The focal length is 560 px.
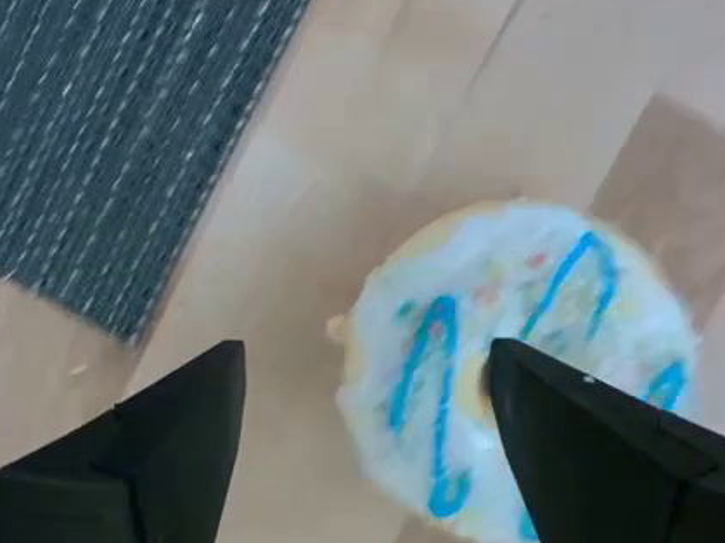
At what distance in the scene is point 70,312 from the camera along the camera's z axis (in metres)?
0.141

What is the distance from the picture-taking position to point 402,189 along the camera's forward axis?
0.144 meters

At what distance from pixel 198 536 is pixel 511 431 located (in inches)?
2.12

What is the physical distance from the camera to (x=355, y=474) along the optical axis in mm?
154

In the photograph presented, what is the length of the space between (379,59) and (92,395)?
0.377ft

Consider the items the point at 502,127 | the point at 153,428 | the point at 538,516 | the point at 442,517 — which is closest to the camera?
the point at 153,428

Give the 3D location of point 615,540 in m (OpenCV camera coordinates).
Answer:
(0.031, 0.033, 0.071)

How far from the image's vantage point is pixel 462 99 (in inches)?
5.62

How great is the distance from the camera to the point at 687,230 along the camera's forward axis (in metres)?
0.152

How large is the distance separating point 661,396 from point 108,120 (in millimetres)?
144

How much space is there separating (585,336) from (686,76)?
0.076m

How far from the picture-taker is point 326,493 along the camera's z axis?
0.154 metres

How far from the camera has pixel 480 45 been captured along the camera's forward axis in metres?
0.141

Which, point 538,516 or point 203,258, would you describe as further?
point 203,258

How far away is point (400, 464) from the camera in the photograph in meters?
0.122

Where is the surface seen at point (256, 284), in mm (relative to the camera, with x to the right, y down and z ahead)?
(-28, 3, 144)

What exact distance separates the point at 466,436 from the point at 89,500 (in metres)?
0.088

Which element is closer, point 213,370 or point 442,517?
point 213,370

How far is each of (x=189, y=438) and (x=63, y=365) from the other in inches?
3.52

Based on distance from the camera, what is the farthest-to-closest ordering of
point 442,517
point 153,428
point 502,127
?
point 502,127 → point 442,517 → point 153,428

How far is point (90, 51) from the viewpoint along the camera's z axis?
0.133 meters

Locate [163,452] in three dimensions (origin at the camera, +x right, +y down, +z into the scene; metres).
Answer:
(-0.024, 0.021, 0.065)
